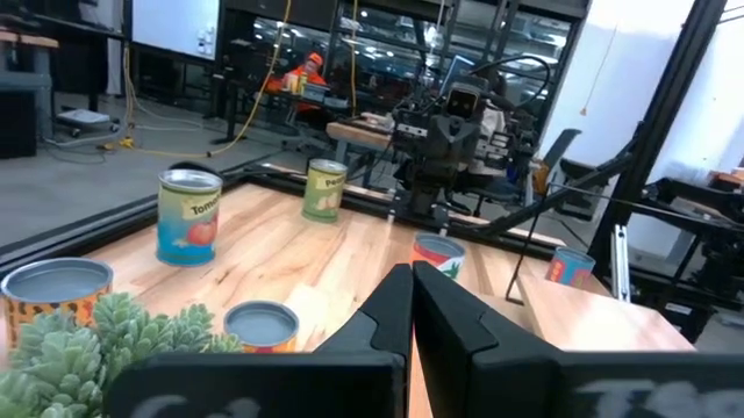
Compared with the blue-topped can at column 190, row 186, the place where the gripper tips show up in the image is lower.
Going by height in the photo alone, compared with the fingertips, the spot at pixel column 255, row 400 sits lower.
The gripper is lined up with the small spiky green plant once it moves 0.112 m to the left and 0.033 m down.
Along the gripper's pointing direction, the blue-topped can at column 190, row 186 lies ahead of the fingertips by 0.318 m.
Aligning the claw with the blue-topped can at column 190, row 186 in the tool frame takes 0.224 m to the left and 0.062 m down.
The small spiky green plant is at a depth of 0.125 m.
